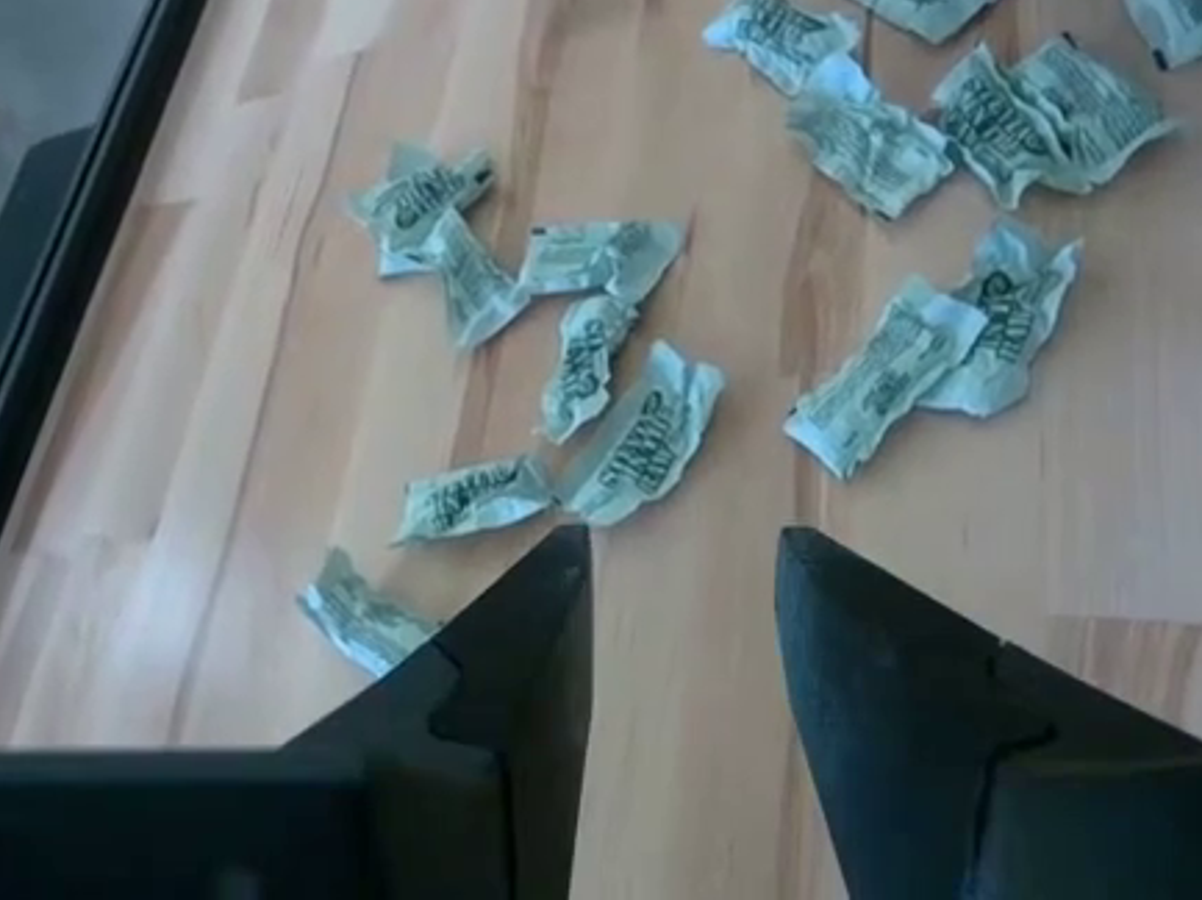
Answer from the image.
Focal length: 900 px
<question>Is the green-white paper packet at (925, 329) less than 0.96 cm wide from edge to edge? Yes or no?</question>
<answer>No</answer>
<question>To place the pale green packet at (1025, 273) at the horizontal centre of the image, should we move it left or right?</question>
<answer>left</answer>
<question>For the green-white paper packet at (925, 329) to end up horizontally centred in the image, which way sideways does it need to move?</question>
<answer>left</answer>
